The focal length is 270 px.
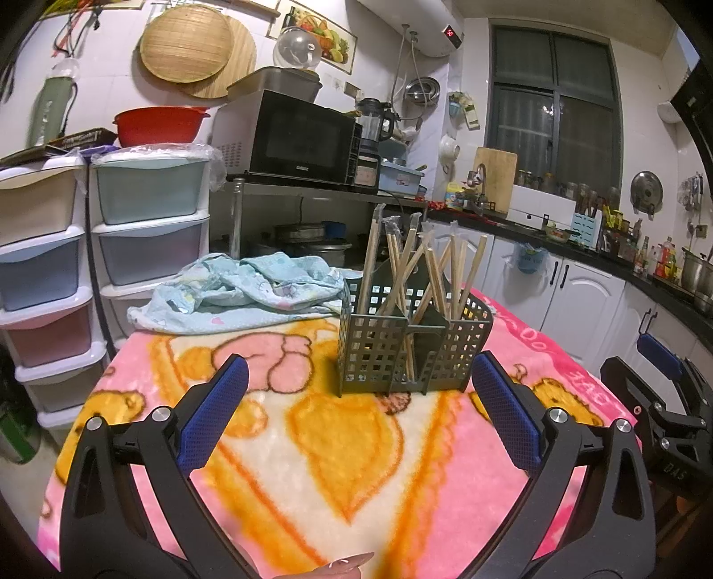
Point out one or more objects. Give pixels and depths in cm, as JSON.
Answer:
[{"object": "grey slotted utensil holder", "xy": [412, 352], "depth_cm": 30.0}, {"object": "microwave", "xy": [290, 138], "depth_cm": 71.8}, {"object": "crumpled light blue cloth", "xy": [241, 294], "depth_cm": 44.6}, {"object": "pink cartoon blanket", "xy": [348, 450], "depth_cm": 22.7}]

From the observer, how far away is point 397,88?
150.5cm

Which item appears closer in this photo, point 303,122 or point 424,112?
point 303,122

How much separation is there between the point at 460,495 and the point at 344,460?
0.114 metres

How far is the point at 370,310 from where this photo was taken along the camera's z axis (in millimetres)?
349

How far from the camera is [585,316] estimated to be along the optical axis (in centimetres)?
106.5

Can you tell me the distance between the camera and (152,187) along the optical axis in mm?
488

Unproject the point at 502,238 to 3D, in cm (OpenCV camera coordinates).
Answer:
(77.8, -24.2, 130.2)

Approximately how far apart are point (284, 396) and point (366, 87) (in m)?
1.666

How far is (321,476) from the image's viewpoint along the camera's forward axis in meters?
0.194

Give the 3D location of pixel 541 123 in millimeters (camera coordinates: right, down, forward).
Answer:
(1444, -1250, 1505)

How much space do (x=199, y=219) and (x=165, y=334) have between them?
39.2 centimetres

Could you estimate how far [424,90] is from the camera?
57.41 inches

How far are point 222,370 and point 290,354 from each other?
27.9cm

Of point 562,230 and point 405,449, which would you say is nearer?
point 405,449

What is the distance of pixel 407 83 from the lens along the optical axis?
153.2 cm

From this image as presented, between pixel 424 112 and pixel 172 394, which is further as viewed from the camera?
pixel 424 112

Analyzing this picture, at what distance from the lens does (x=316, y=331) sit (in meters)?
0.428
